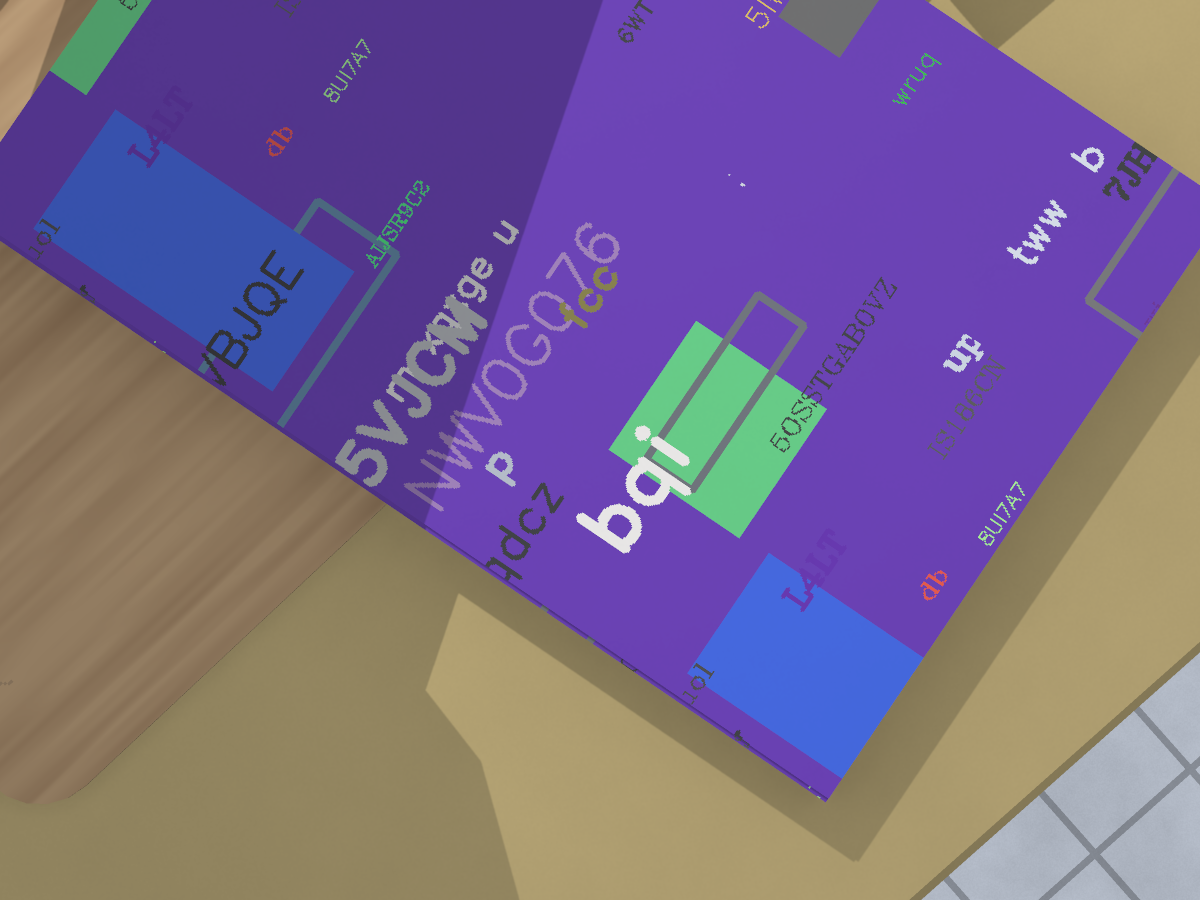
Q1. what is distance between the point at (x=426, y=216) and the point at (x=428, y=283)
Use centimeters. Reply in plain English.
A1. Roughly 1.5 cm.

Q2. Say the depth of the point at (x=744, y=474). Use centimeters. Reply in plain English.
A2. It's 80.4 cm away.

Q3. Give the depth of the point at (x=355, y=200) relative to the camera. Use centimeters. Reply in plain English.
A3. The point at (x=355, y=200) sits about 80.6 cm away.

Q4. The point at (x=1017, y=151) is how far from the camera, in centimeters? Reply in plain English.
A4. Roughly 80.7 cm.

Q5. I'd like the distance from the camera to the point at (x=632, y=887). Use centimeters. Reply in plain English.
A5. 81.9 cm.

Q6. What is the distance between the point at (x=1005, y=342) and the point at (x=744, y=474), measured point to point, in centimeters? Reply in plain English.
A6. Roughly 6.3 cm.

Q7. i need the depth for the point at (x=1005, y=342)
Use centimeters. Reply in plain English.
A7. The camera is 80.5 cm from the point at (x=1005, y=342).

